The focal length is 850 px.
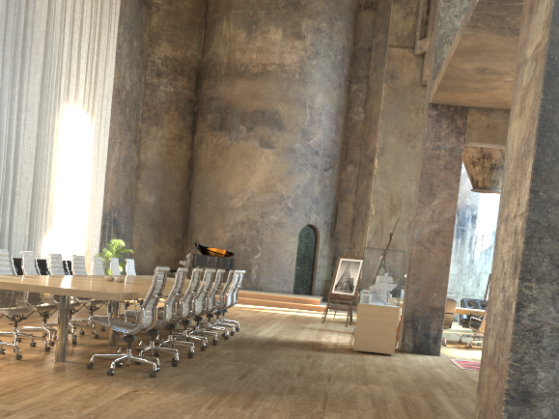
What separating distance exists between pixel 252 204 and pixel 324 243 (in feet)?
9.31

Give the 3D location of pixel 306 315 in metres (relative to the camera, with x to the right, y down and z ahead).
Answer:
(0.69, 2.68, 21.46)

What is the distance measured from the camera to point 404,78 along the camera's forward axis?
2044cm

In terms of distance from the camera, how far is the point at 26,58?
17569 mm

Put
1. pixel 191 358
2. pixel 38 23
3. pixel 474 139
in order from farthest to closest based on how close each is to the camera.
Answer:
pixel 38 23 → pixel 474 139 → pixel 191 358

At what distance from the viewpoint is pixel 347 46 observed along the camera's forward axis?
28.5m

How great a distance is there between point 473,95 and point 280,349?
15.0 feet

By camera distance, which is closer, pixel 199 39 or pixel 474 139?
pixel 474 139

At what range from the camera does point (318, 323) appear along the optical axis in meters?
18.3

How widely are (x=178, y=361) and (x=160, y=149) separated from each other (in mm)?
19449

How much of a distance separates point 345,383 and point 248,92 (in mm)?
19612

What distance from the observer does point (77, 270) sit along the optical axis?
11.5 m

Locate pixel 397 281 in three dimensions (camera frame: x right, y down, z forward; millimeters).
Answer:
(7176, 4375, 51601)

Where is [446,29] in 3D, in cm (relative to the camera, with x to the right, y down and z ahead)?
(254, -270, 1344)

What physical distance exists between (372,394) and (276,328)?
7.66 metres

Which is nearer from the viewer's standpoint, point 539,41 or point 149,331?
point 539,41

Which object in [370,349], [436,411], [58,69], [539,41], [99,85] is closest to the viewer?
[539,41]

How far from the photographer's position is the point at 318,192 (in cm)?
2767

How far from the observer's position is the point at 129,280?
36.7 feet

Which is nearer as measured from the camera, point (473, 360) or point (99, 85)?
point (473, 360)

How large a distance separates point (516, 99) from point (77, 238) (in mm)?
16606

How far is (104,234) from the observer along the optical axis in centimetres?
2444

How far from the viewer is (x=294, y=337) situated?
13971 mm
